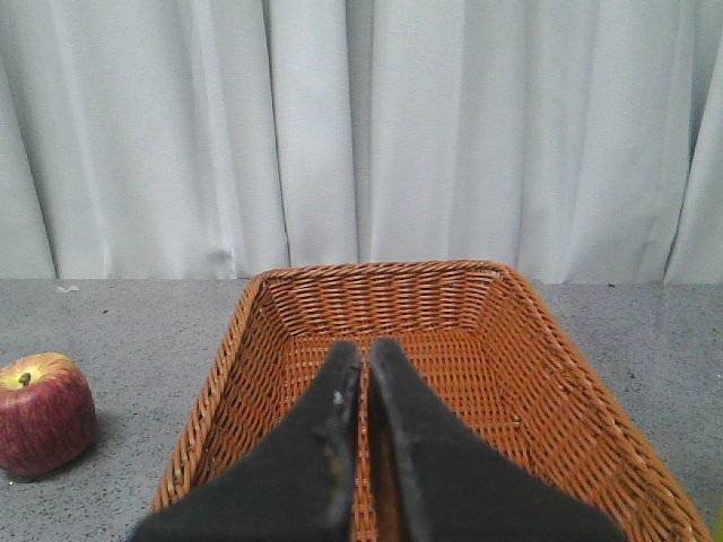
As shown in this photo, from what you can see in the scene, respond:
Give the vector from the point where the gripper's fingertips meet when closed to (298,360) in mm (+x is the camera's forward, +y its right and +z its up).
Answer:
(351, -53, -61)

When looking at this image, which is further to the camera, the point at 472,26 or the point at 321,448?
the point at 472,26

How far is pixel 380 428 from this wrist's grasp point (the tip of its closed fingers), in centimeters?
2.9

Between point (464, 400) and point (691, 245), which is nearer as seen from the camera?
point (464, 400)

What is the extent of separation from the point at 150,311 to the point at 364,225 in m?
0.248

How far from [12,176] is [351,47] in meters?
0.395

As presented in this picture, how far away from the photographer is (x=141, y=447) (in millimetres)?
389

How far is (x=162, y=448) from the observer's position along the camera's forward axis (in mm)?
388

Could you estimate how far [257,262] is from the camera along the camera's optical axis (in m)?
0.646

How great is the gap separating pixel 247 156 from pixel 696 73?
0.460 m

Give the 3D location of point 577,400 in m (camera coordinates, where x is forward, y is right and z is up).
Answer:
(0.338, 0.130, -0.092)

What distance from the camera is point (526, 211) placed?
25.06 inches

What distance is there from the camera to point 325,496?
5.7 cm

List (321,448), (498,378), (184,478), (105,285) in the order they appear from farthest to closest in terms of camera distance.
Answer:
1. (105,285)
2. (498,378)
3. (184,478)
4. (321,448)

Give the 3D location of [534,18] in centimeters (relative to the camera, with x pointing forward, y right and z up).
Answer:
(55.5, 17.1, 22.7)

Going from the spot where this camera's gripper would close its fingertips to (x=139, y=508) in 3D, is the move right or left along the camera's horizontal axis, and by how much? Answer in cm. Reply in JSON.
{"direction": "left", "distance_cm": 13.4}

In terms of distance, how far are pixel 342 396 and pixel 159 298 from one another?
574 millimetres

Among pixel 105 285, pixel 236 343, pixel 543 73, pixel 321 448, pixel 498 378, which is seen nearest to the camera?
pixel 321 448

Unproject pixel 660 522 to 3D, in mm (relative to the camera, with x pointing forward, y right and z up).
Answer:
(253, 135, -124)

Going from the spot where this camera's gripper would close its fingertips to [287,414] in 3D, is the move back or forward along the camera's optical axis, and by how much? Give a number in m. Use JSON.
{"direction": "back", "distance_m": 0.037}

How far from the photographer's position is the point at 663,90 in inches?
21.60

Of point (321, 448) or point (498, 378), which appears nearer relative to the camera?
point (321, 448)

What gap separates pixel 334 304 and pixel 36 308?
33.3cm

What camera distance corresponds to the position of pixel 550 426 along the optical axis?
1.152 ft

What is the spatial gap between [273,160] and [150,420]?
0.294 metres

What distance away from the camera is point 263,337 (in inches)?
17.74

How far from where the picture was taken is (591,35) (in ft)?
1.784
